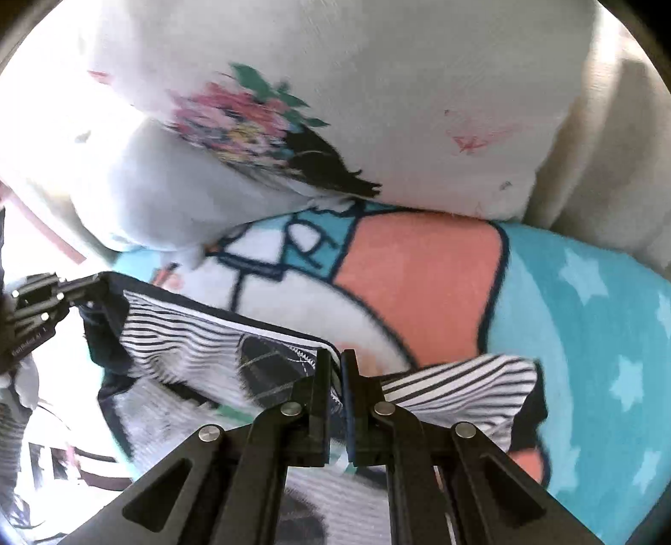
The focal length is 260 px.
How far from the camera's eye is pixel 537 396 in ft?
0.421

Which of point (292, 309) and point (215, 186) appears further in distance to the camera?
point (215, 186)

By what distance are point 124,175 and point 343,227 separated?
268 millimetres

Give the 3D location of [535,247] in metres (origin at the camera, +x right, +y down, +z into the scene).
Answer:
(0.177, -0.025, 0.182)

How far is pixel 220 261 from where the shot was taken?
0.264 metres

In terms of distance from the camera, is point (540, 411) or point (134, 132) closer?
point (540, 411)

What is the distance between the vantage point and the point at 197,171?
23.7 centimetres

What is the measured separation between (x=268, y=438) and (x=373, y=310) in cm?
14.2

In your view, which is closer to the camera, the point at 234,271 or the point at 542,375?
the point at 542,375

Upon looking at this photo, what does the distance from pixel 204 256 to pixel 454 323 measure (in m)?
0.265

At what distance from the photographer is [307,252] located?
23.9 cm

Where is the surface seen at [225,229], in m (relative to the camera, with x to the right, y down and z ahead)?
(-0.129, -0.053, 0.289)

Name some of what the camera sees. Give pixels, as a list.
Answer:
- pants [198, 338]
- bed [592, 335]

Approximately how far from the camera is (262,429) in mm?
65

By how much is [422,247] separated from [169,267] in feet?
0.961

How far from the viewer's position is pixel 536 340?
0.489 feet

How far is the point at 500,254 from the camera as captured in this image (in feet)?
0.619

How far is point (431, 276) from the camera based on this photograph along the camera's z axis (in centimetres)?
19.6
